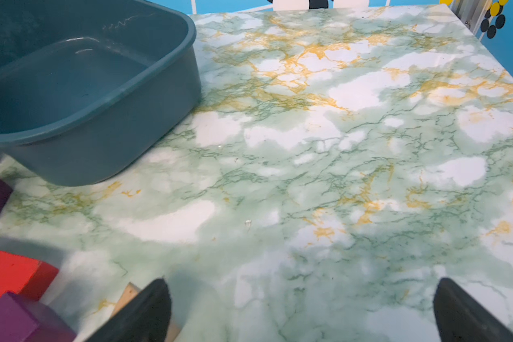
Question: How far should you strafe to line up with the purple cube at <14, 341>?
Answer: 12.7 cm left

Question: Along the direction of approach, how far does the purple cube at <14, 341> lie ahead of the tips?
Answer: 0.9 cm

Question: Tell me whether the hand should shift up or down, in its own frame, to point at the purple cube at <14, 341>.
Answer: down

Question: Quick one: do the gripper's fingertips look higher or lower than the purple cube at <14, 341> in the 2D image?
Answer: higher

